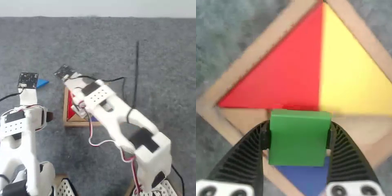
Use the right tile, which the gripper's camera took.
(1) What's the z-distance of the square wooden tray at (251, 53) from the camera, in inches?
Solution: 4.9 in
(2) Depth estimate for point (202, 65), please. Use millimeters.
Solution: 132 mm
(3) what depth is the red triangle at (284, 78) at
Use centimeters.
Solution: 12.5 cm
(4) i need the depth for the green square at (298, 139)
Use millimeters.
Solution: 110 mm
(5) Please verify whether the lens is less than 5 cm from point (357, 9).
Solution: No
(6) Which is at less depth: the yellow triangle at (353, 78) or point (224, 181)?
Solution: Point (224, 181)
